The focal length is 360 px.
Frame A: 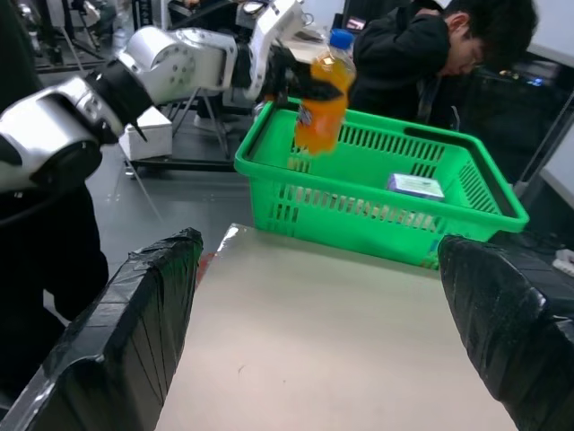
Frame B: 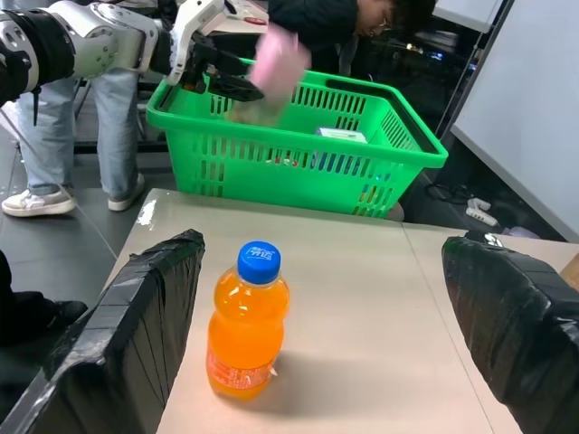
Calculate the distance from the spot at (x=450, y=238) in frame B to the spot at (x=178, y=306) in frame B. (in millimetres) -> Close to 78 mm.
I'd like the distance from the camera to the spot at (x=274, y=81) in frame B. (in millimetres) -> That's 475 mm.
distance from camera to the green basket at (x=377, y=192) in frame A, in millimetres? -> The green basket at (x=377, y=192) in frame A sits about 492 mm away.
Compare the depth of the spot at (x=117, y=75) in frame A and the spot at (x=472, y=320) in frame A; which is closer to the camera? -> I'd say the spot at (x=472, y=320) in frame A.
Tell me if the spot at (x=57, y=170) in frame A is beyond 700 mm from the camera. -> nope
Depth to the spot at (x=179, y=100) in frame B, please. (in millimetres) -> Roughly 554 mm.
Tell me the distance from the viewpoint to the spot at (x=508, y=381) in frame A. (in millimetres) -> Its depth is about 70 mm.
